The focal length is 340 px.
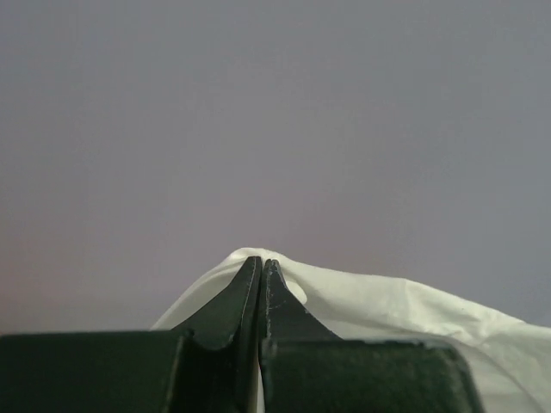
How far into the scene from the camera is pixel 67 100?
0.25m

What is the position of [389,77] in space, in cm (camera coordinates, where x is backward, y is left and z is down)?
(-29.3, -9.5, -11.5)

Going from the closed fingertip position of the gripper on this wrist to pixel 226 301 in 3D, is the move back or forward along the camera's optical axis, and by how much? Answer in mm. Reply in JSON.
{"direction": "back", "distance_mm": 55}

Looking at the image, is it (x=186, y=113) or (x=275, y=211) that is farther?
(x=275, y=211)

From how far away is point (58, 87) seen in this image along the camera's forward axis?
0.24 metres

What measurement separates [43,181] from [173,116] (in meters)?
0.13

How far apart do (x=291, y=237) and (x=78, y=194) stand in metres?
0.22

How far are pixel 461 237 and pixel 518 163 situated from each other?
0.12 metres

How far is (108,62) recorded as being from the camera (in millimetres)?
238

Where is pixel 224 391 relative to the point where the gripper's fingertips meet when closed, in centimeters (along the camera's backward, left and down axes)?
(9.2, 0.1, 0.6)

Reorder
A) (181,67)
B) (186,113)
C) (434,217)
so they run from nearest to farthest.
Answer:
(181,67) → (186,113) → (434,217)

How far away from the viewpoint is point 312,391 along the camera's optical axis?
3.0cm

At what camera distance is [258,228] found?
375 mm

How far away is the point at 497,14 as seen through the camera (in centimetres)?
27.6

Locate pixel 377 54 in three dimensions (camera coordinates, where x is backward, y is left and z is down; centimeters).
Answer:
(-27.7, -8.0, -12.9)

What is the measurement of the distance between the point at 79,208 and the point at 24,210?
0.04 metres

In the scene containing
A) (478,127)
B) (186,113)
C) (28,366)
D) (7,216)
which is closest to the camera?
(28,366)

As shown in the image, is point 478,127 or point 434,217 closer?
point 478,127

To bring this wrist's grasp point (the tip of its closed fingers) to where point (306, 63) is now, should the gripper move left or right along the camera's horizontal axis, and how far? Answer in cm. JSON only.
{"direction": "right", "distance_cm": 2.9}

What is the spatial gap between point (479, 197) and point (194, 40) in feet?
1.26

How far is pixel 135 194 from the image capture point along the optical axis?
31.1 centimetres

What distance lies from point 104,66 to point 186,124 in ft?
0.23

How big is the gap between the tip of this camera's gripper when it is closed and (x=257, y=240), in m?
0.24

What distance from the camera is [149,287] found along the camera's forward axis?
39.6 centimetres

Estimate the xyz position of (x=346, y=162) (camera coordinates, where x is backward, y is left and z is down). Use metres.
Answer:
(-0.342, -0.067, -0.048)

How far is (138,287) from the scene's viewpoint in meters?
0.39

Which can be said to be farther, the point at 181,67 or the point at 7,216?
the point at 7,216
